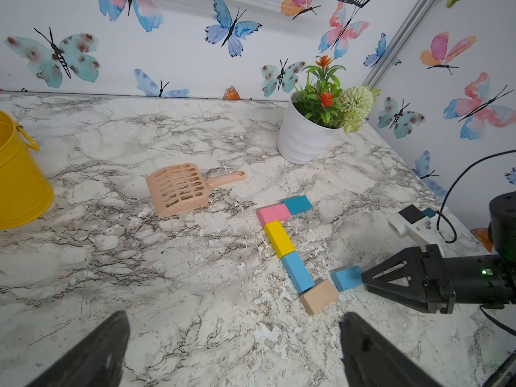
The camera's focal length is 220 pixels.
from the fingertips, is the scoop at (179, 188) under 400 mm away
yes
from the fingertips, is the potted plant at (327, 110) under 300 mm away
no
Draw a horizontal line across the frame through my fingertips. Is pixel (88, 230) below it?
no
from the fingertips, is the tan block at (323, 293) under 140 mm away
no
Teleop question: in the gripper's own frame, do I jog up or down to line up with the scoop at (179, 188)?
down
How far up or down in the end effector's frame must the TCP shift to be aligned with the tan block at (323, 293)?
192 mm down
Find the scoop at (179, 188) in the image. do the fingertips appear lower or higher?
lower
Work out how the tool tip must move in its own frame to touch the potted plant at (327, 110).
186 mm right, then 38 mm up, then 388 mm forward
